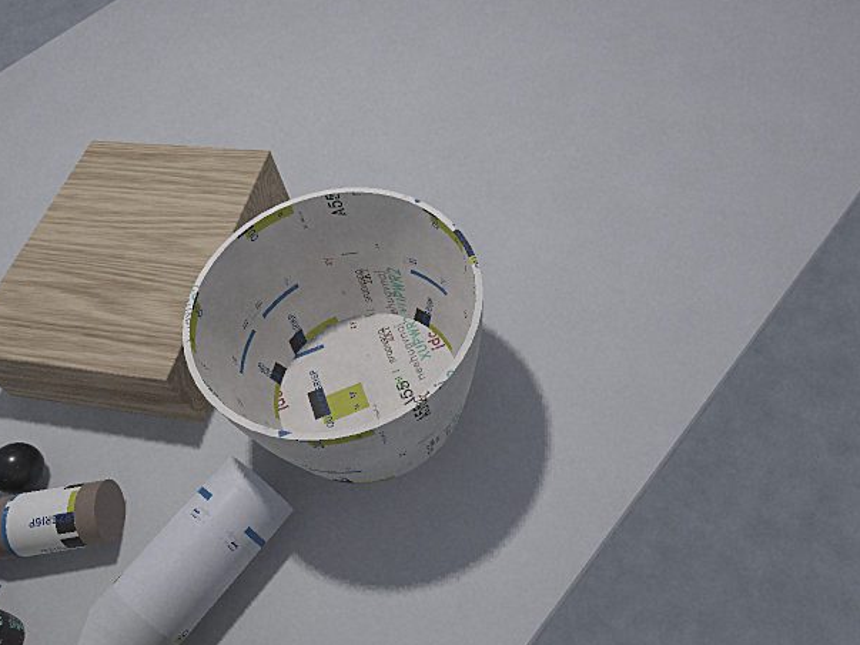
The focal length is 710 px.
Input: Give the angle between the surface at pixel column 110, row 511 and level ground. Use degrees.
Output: roughly 90°
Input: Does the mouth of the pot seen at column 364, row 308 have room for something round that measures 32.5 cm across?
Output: no
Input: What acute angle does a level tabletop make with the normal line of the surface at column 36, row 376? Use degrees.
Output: roughly 0°
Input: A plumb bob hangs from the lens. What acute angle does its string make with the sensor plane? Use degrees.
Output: roughly 56°
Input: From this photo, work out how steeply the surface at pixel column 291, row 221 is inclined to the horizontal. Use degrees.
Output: roughly 86°
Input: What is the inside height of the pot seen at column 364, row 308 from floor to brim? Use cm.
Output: roughly 12.9 cm
